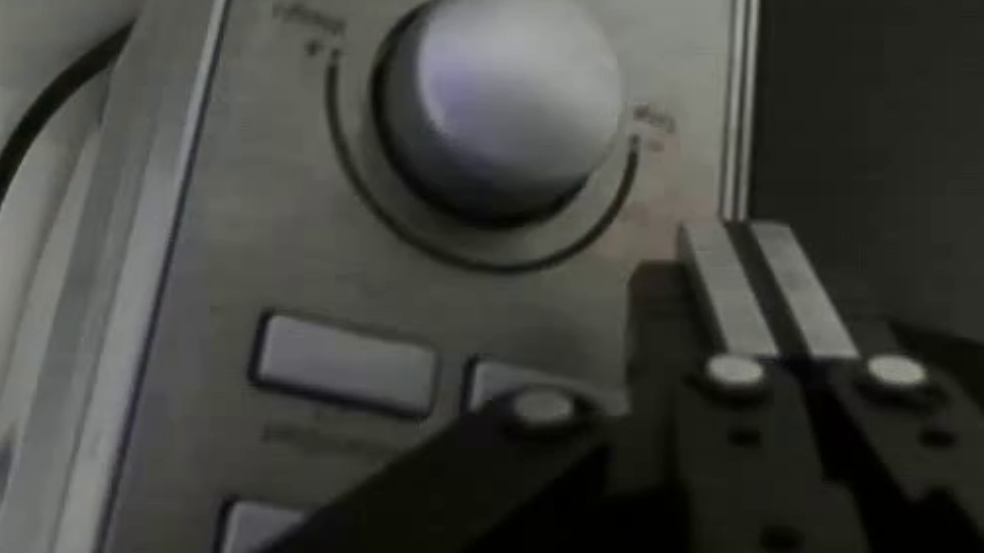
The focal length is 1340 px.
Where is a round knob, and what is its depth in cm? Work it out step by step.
Pixel: (504, 91)
Opposite edges: (402, 185), (593, 19)
Size in pixels = √((593 - 402)² + (185 - 19)²) = 253 px
Physical size ≈ 3.3 cm
Distance from the camera = focal length × physical size / size in pixels = 1340 × 3.3 / 253 = 17.5 cm
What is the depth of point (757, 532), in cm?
9.7
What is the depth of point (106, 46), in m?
0.38
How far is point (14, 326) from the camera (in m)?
0.43
